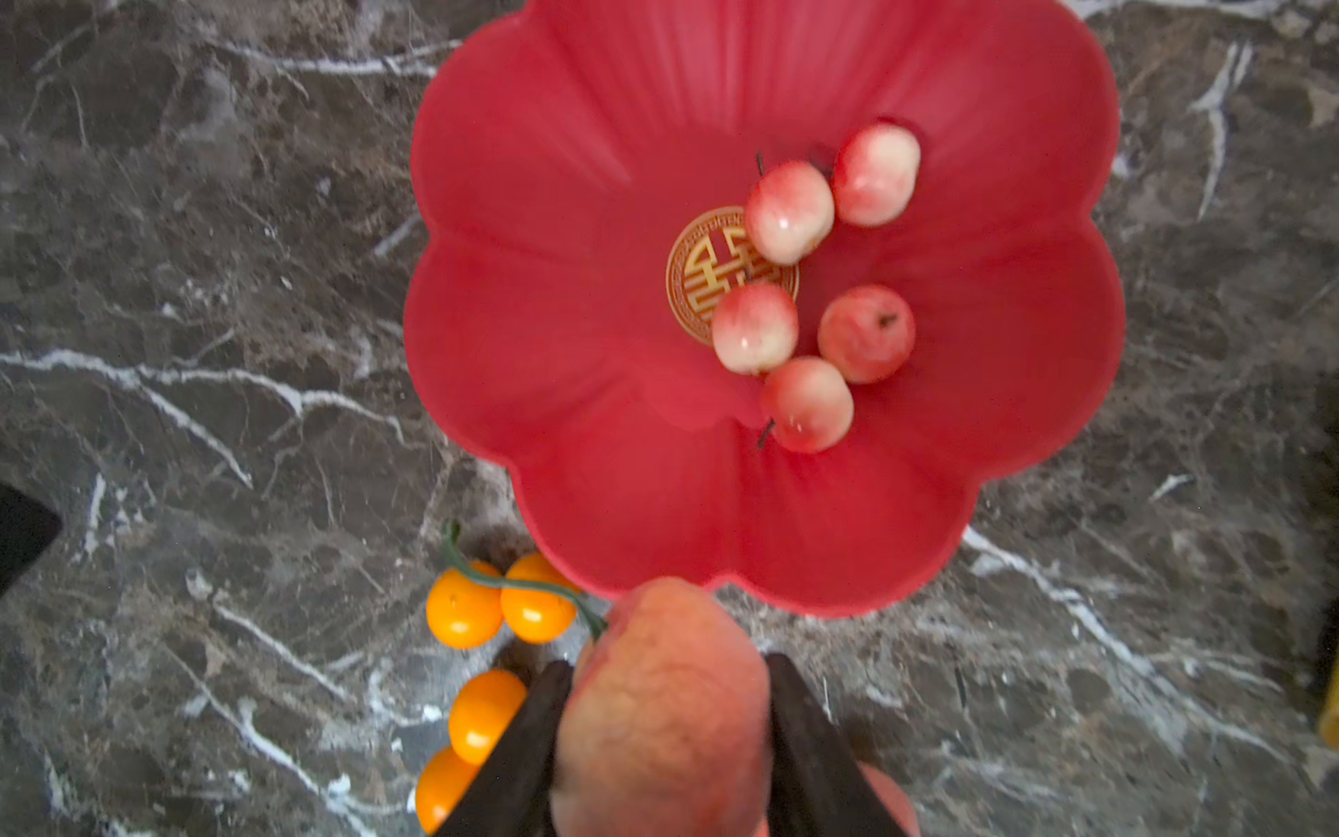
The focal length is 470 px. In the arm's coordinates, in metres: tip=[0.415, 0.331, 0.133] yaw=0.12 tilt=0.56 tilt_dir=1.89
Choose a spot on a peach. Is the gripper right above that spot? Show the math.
Peach: at (662, 765)
Where the gripper would land: (670, 684)
Gap right in the picture ≈ 0.003 m
Gap up in the picture ≈ 0.003 m
Picture right, in the arm's axes = (cos(yaw), sin(yaw)) = (cos(0.12), sin(0.12)) = (0.993, 0.120)
Picture up, in the arm's axes = (-sin(yaw), cos(yaw)) = (-0.120, 0.993)
Move = gap right × picture right + gap up × picture up = 0.003 × (0.993, 0.120) + 0.003 × (-0.120, 0.993) = (0.003, 0.003) m
Target = tip + move = (0.415, 0.331) + (0.003, 0.003) = (0.418, 0.334) m
Length of the move = √(0.003² + 0.003²) = 0.004 m
Lined up (within 0.02 m)? 0.004 < 0.02, so yes
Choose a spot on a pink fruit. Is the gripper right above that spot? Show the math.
Pink fruit: at (867, 326)
Where the gripper would land: (670, 684)
Gap right in the picture ≈ 0.064 m
Gap up in the picture ≈ 0.089 m
Picture right, in the arm's axes = (cos(yaw), sin(yaw)) = (cos(0.12), sin(0.12)) = (0.993, 0.120)
Picture up, in the arm's axes = (-sin(yaw), cos(yaw)) = (-0.120, 0.993)
Move = gap right × picture right + gap up × picture up = 0.064 × (0.993, 0.120) + 0.089 × (-0.120, 0.993) = (0.053, 0.096) m
Target = tip + move = (0.415, 0.331) + (0.053, 0.096) = (0.468, 0.427) m
Length of the move = √(0.053² + 0.096²) = 0.110 m
Lined up (within 0.02 m)? 0.110 ≥ 0.02, so no
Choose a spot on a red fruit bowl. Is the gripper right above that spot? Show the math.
Red fruit bowl: at (602, 114)
Where the gripper would land: (670, 684)
Gap right in the picture ≈ -0.042 m
Gap up in the picture ≈ 0.183 m
Picture right, in the arm's axes = (cos(yaw), sin(yaw)) = (cos(0.12), sin(0.12)) = (0.993, 0.120)
Picture up, in the arm's axes = (-sin(yaw), cos(yaw)) = (-0.120, 0.993)
Move = gap right × picture right + gap up × picture up = -0.042 × (0.993, 0.120) + 0.183 × (-0.120, 0.993) = (-0.064, 0.177) m
Target = tip + move = (0.415, 0.331) + (-0.064, 0.177) = (0.351, 0.508) m
Length of the move = √((-0.064)² + 0.177²) = 0.188 m
Lined up (within 0.02 m)? 0.188 ≥ 0.02, so no
